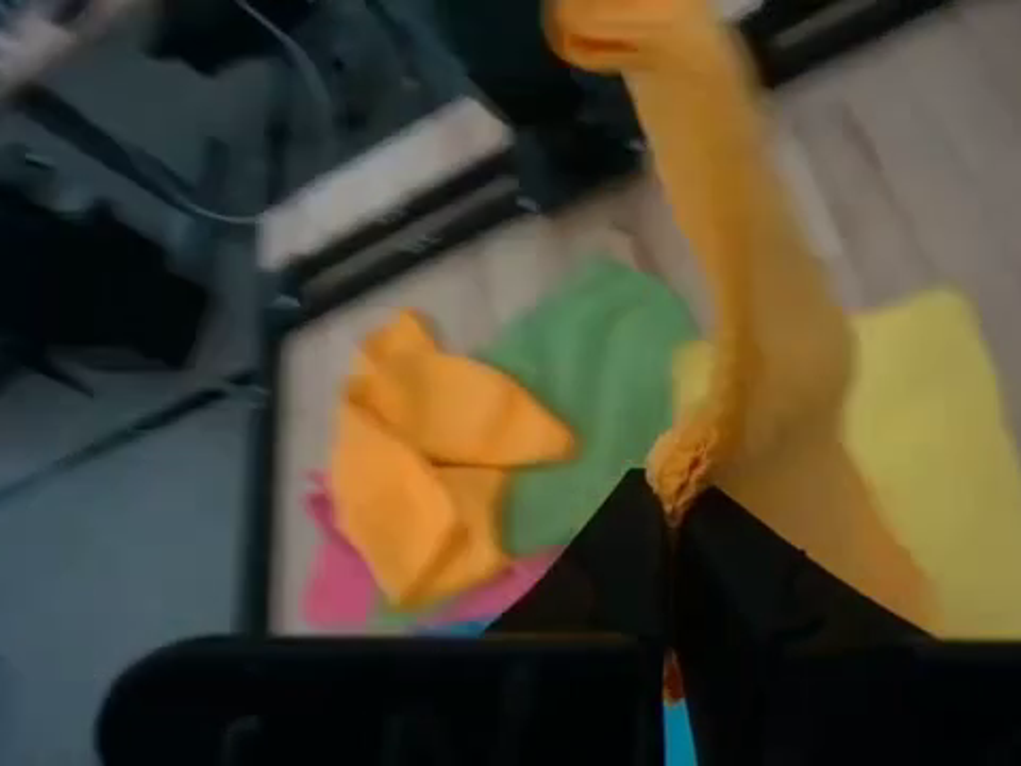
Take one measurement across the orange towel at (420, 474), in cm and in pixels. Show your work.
True size ~ 16.6 cm
Endpoints: (364, 559), (491, 368)
Size in pixels = sqrt((491 - 364)**2 + (559 - 368)**2) = 229 px
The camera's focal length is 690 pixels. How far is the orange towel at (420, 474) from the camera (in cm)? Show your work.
Distance = focal length * true size / size in pixels = 690 * 16.6 / 229 = 50.0 cm
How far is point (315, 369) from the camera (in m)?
0.666
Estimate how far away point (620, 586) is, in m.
0.067
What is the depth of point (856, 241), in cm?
47.7
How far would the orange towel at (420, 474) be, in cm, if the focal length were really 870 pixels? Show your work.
Distance = focal length * true size / size in pixels = 870 * 16.6 / 229 = 63.1 cm
